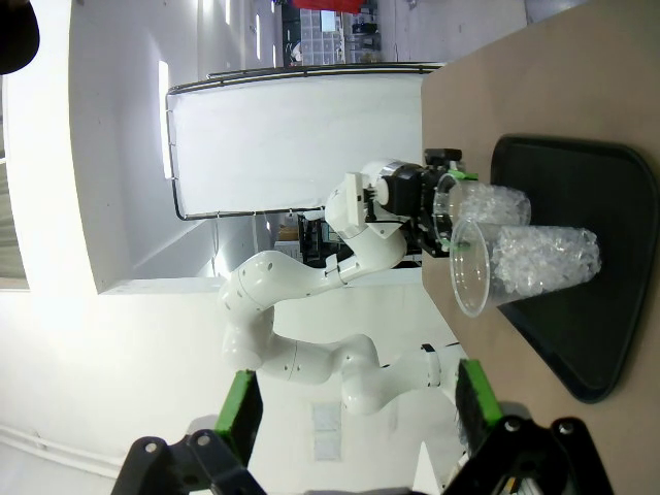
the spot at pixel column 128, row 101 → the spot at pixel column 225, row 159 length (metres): 1.0
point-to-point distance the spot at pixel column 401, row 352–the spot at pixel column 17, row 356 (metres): 3.0
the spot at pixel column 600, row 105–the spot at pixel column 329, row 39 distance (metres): 7.5
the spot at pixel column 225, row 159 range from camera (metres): 2.4
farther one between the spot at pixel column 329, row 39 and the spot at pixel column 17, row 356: spot at pixel column 329, row 39
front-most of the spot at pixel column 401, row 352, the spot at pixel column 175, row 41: spot at pixel column 401, row 352
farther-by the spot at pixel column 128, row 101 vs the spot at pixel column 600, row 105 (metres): 2.1
